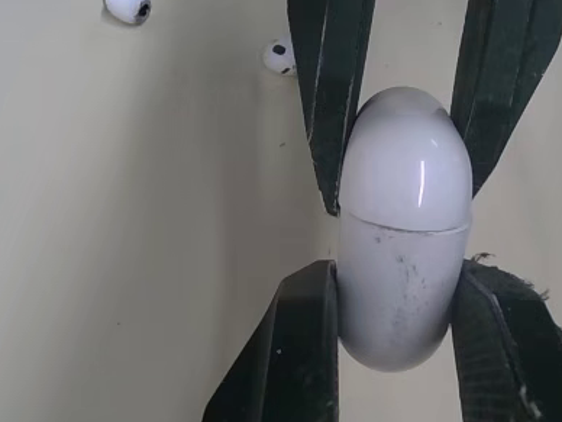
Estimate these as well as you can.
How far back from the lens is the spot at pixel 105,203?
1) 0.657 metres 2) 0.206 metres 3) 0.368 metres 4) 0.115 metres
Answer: 2
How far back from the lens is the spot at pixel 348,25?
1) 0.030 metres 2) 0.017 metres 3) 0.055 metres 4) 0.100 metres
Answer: 4
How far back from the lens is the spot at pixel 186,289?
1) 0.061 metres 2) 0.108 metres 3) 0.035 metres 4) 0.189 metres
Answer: 4
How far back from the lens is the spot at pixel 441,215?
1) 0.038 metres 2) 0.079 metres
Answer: 2
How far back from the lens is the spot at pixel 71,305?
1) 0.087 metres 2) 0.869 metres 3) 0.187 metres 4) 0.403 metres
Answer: 3
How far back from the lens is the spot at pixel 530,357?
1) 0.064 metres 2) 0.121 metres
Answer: 1
